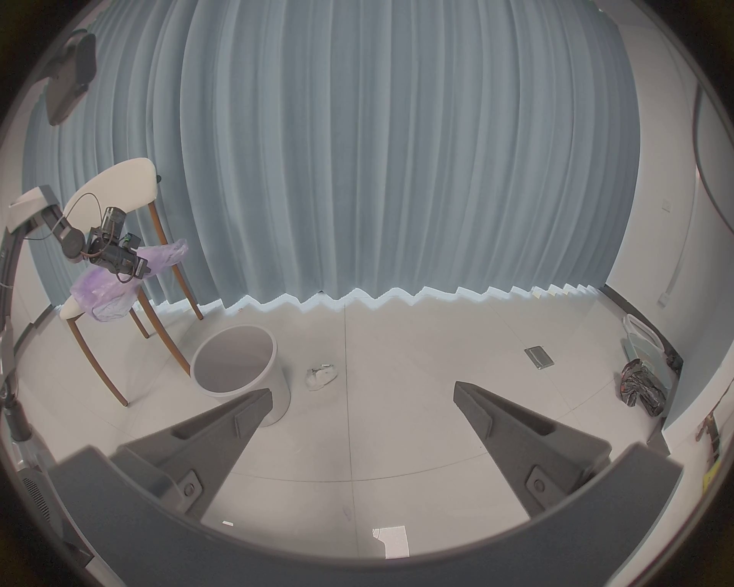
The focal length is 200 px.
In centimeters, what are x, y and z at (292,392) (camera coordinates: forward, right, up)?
(56.1, -23.1, -30.5)

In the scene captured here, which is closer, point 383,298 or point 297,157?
point 297,157

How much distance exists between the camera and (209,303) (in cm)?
92.1

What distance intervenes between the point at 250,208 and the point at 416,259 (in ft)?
2.433

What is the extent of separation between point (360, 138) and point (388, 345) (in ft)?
2.506

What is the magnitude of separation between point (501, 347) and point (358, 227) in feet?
2.463

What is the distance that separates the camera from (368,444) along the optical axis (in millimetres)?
437

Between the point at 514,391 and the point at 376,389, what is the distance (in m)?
0.461

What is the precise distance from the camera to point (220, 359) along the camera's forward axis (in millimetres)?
462

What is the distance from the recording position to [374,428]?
18.60 inches

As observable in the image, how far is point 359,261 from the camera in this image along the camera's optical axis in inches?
34.52

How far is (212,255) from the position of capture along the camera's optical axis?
0.734 m

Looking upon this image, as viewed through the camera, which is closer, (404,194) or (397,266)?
(404,194)

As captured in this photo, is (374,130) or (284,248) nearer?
(374,130)

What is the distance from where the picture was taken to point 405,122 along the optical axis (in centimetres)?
56.5

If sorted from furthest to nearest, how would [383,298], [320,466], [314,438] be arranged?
1. [383,298]
2. [314,438]
3. [320,466]

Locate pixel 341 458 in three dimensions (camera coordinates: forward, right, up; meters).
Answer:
(0.408, -0.062, -0.410)

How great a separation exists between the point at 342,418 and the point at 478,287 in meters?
0.896

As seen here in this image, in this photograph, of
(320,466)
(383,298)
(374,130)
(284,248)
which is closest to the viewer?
(320,466)

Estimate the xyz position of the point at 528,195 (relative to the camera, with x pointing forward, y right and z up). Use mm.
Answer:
(706, 751, 456)

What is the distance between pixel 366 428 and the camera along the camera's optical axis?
1.551ft

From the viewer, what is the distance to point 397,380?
59.7 centimetres

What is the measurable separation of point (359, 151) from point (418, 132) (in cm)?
23.2
